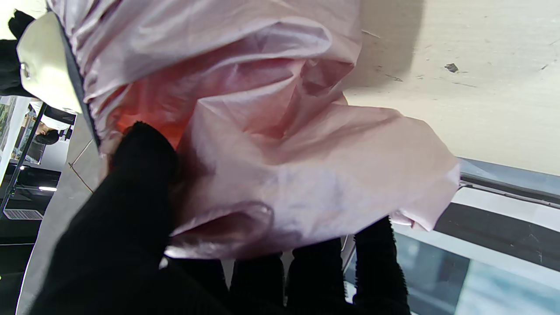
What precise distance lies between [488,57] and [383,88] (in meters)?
0.107

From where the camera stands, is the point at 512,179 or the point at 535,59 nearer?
the point at 535,59

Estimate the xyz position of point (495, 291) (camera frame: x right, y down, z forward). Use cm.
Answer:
(37.6, 21.4, 39.1)

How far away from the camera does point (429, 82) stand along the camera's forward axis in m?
0.260

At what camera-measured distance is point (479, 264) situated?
409 mm

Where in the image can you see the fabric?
(280,144)

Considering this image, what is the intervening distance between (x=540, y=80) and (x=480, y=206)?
30.4 cm

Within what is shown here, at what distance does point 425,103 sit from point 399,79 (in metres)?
0.063

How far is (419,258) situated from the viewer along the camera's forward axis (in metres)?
0.446

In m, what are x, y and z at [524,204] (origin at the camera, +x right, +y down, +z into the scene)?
(0.440, 0.071, 0.405)

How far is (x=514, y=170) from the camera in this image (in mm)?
414

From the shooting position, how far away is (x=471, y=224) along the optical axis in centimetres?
42.8

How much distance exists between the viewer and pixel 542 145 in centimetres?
31.3

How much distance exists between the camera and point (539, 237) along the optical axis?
0.386m

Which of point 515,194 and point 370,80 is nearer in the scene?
point 370,80

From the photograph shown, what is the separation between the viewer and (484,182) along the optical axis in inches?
17.15

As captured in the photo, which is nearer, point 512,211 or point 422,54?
point 422,54
